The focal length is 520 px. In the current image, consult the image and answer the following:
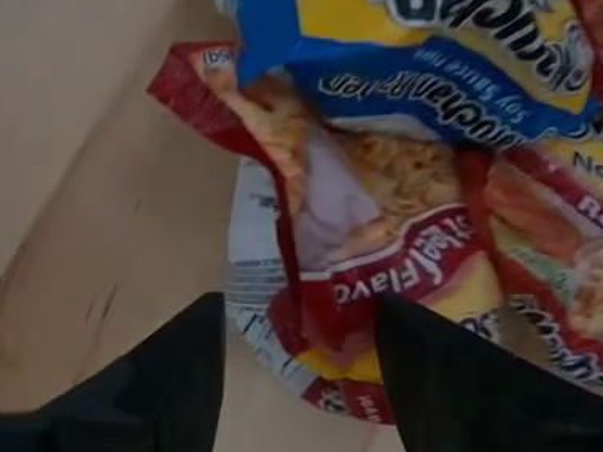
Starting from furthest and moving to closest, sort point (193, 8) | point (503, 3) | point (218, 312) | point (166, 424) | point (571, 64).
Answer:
1. point (193, 8)
2. point (571, 64)
3. point (503, 3)
4. point (218, 312)
5. point (166, 424)

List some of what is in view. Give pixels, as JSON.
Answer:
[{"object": "red packet", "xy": [385, 239]}]

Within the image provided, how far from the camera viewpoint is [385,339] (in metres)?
0.10

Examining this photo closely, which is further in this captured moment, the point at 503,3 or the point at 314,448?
the point at 314,448

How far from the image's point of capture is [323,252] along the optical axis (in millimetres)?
110

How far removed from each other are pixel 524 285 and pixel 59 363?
0.466 feet

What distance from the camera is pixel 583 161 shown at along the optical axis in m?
0.17

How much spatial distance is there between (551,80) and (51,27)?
0.471 feet

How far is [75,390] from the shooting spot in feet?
0.20

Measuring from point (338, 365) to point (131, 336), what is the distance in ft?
0.25

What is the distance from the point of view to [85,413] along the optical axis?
0.06 metres

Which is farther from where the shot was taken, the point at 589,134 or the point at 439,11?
the point at 589,134

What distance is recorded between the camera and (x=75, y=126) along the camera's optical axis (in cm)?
15.2

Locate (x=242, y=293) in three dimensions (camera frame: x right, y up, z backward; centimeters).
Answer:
(-1.3, -1.4, -10.9)

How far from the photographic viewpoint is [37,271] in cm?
14.6

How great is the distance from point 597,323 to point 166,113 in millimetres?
149

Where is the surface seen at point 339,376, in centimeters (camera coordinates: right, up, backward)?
(0.8, -3.2, -11.2)

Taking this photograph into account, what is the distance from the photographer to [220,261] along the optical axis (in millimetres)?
172
